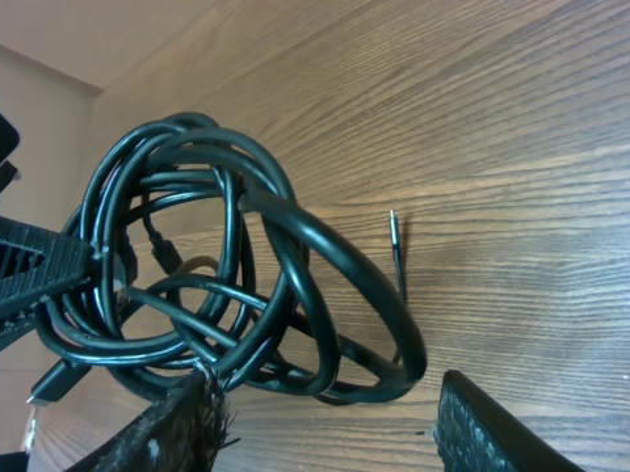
Q1. Could you work out the distance between pixel (193, 101) and pixel (591, 357)? Measure in centimeters.
A1. 61.1 cm

Q2. Could you work out the distance between pixel (324, 92) and pixel (206, 108)? Measure in centimeters.
A2. 24.3 cm

Q3. Could you work out the distance between pixel (537, 156) and pixel (85, 282)? Measure in centimeters.
A3. 28.4 cm

